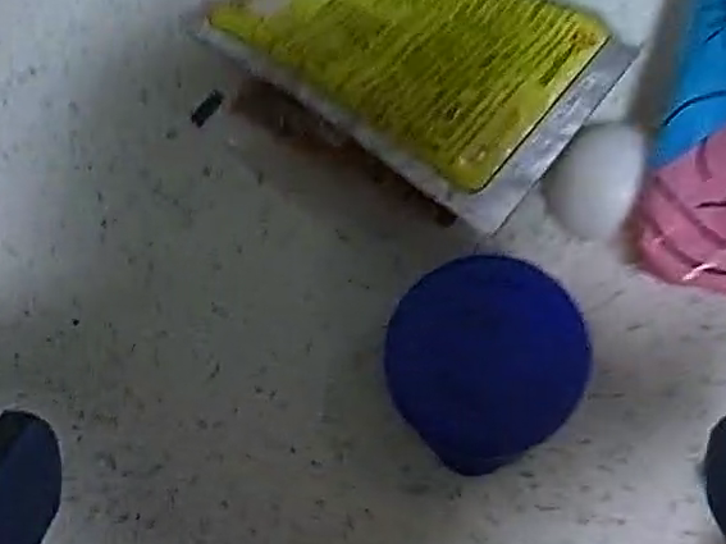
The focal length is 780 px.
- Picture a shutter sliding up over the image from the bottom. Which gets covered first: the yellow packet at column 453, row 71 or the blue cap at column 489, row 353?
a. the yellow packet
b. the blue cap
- b. the blue cap
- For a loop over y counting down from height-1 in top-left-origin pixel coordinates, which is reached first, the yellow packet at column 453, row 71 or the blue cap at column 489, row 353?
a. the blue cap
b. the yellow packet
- a. the blue cap
